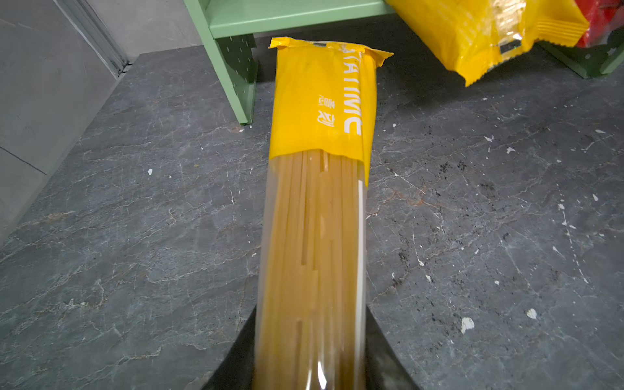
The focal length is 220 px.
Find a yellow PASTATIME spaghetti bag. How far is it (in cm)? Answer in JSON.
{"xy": [321, 135], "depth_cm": 10.4}
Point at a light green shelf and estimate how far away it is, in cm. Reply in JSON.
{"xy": [270, 16], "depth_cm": 21.2}
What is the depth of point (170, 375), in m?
0.173
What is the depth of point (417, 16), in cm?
16.5
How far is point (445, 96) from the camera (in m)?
0.317
